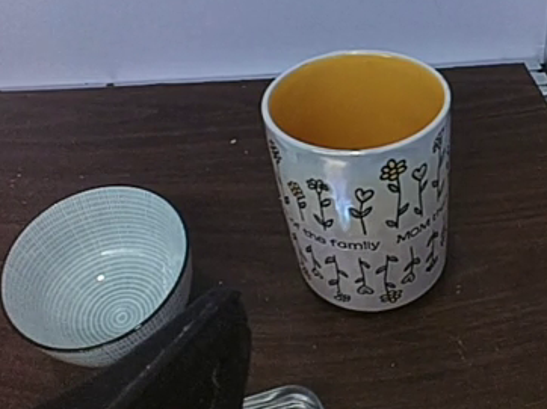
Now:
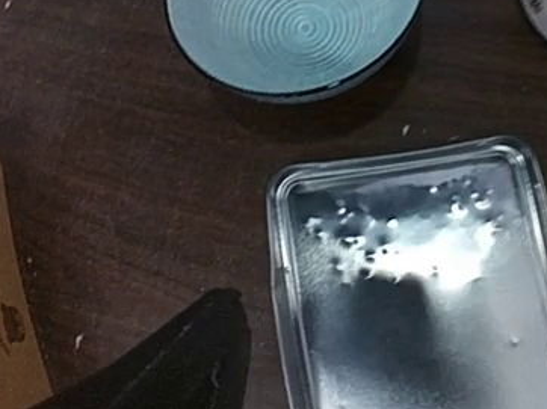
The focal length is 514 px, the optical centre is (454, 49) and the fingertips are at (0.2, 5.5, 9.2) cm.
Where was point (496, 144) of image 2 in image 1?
[285, 394]
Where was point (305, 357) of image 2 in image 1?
out of view
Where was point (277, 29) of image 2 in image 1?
[100, 319]
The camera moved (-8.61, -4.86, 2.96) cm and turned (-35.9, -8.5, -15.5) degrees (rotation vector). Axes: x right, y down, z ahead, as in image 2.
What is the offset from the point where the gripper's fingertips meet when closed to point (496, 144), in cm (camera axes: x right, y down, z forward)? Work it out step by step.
In image 1: (285, 394)
Lens distortion: too large to triangulate
Depth ≈ 23.8 cm
Right of the camera = (x − centre x) × depth ÷ focal length = (496 − 454) × 23.8 ÷ 514 = 1.9 cm
Down from the camera = (y − centre y) × depth ÷ focal length = (144 − 49) × 23.8 ÷ 514 = 4.4 cm
Offset = (right, down, depth) − fingertips = (1.9, 4.4, 23.8) − (0.2, 5.5, 9.2) = (1.7, -1.1, 14.6) cm
Would closing now pinch that exact spot? no
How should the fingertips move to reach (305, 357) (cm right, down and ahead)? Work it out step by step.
In image 1: out of view, so can't triangulate
Depth ≈ 18.7 cm
Right of the camera ≈ -6.4 cm
Down from the camera ≈ 13.3 cm
Offset = (right, down, depth) − fingertips = (-6.4, 13.3, 18.7) − (0.2, 5.5, 9.2) = (-6.6, 7.8, 9.5) cm
Would closing now pinch that exact spot? no
